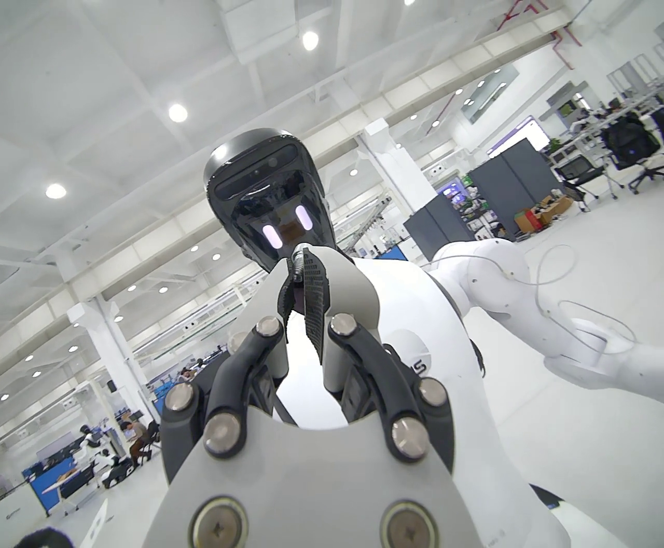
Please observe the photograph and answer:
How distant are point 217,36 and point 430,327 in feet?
14.152

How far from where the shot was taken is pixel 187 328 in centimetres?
670.8

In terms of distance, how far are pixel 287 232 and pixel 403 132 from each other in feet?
24.984

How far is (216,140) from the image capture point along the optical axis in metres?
4.423

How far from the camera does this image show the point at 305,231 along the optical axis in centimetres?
35.7

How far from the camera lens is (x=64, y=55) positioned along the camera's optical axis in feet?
7.889

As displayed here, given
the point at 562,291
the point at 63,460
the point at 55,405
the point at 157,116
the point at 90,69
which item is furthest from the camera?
the point at 55,405

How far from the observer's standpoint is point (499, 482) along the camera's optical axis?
0.986ft

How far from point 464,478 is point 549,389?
1677 millimetres

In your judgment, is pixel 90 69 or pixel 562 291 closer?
pixel 562 291

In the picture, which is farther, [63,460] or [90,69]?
[63,460]

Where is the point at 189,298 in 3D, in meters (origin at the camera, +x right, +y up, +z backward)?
(-3.486, -0.928, -6.855)

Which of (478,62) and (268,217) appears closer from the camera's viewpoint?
(268,217)

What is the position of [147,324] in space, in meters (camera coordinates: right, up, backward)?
(-4.535, -1.609, -6.671)

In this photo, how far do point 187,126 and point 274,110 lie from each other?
148.9cm

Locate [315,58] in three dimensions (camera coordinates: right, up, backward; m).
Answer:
(-0.008, 3.443, -4.022)

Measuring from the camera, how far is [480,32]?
4.952 meters

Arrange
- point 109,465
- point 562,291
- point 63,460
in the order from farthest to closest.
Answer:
point 63,460
point 109,465
point 562,291

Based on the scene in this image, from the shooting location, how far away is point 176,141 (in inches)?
159.35

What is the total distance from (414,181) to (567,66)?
4767mm

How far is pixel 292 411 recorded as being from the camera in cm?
31.4

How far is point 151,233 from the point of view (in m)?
4.954

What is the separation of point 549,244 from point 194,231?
578.6 cm
